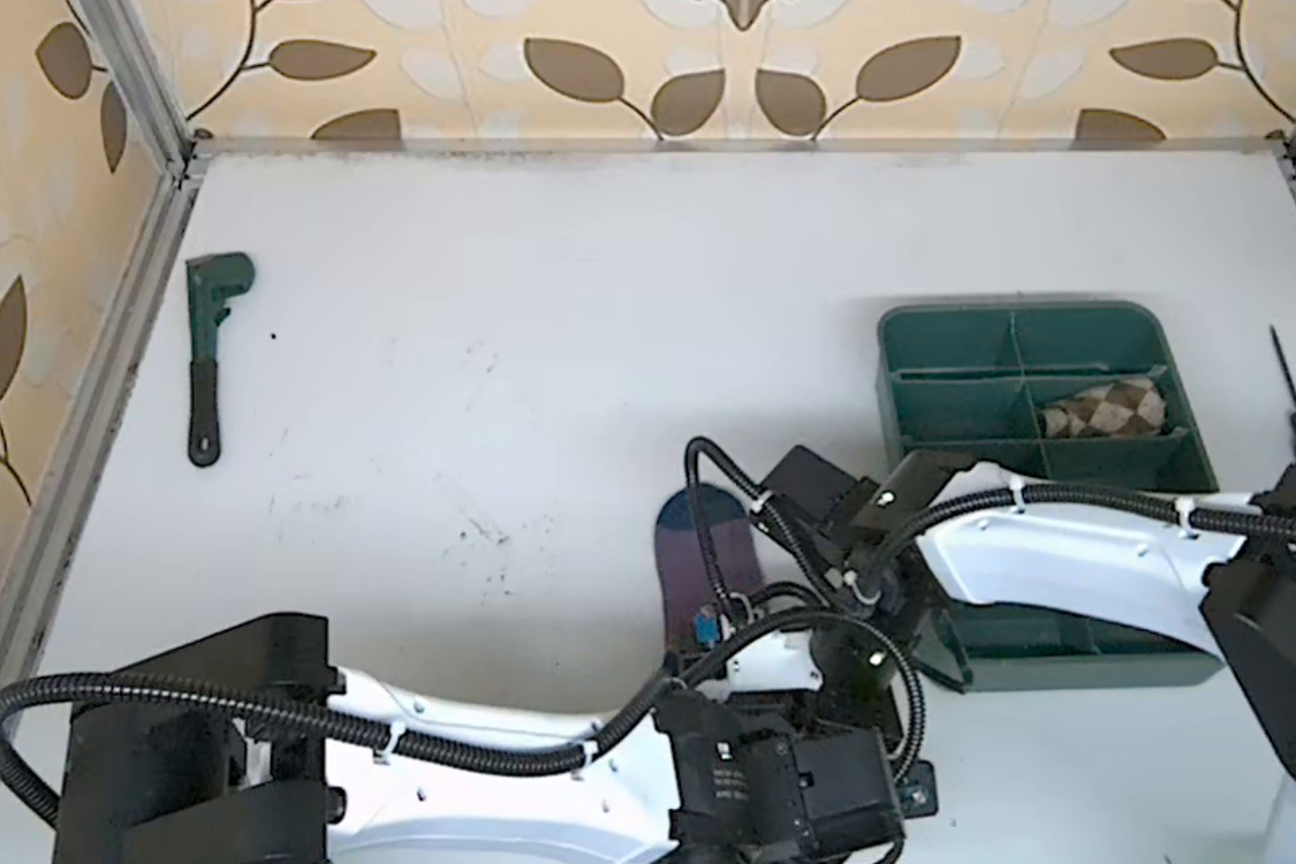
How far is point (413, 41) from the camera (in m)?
1.16
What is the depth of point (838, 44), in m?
1.16
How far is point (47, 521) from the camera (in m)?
1.02
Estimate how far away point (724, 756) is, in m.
0.58
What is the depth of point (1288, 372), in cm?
104.3
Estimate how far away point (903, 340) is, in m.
1.01
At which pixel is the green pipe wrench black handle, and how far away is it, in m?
(207, 275), 1.104 m
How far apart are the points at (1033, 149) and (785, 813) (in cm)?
81.3
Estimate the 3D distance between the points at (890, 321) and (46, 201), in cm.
74.0
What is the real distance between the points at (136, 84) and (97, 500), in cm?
42.6
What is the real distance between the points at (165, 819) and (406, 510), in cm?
52.3
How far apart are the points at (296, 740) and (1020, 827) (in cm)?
56.5
